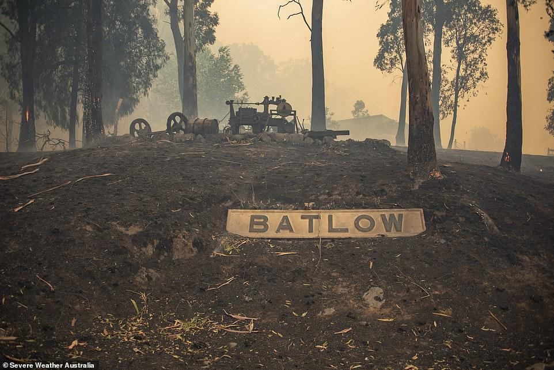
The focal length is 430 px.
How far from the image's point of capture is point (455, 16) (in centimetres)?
3167

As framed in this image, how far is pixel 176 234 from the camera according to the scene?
9.00 meters

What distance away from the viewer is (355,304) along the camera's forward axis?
7.41m

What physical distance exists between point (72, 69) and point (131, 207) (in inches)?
880

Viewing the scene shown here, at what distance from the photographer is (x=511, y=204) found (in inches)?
408

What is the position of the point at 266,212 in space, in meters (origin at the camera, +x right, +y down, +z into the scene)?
(-0.24, 0.66, 10.09)

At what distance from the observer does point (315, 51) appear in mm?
25672

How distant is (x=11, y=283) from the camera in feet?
22.2

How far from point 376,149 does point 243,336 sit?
11.2m

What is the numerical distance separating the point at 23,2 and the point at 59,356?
2415 centimetres

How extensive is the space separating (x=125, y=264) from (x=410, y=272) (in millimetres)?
5319

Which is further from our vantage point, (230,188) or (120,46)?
(120,46)

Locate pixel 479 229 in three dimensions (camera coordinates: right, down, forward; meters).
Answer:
(4.41, 0.96, 9.31)

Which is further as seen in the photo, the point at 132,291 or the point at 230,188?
the point at 230,188

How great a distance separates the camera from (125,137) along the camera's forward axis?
18.1m

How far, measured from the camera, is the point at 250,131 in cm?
2262

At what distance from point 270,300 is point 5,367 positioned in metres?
3.95

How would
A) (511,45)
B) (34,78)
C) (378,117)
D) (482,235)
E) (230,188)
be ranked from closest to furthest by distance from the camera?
(482,235)
(230,188)
(511,45)
(34,78)
(378,117)

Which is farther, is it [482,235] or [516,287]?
[482,235]

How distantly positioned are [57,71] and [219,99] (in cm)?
2442

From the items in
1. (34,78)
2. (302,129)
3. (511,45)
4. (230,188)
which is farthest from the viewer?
(34,78)

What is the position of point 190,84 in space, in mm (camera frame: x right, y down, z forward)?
(-4971, -5764, 24594)

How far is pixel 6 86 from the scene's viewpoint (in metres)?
25.7
